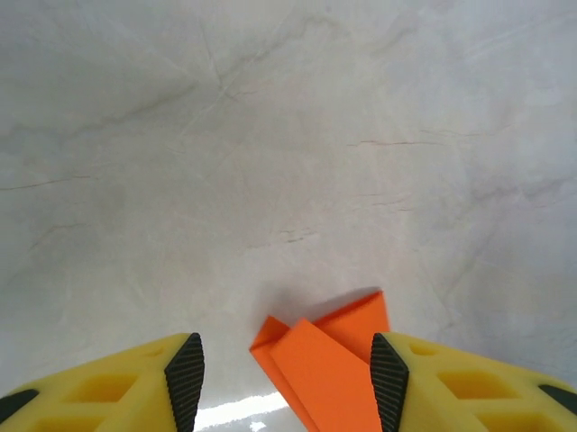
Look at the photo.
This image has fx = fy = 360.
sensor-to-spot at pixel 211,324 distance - 14.1 centimeters
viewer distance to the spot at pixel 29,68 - 11.0 centimeters
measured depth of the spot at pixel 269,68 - 15.1 centimeters
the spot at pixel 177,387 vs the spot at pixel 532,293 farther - The spot at pixel 532,293
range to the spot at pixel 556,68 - 27.3 centimeters
